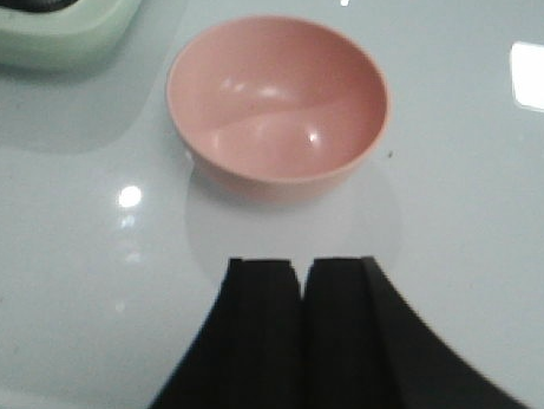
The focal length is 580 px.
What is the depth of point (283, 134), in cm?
38.4
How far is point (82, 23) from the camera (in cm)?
36.6
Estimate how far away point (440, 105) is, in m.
0.443
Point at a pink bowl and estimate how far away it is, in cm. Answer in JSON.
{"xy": [277, 102], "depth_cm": 40.8}
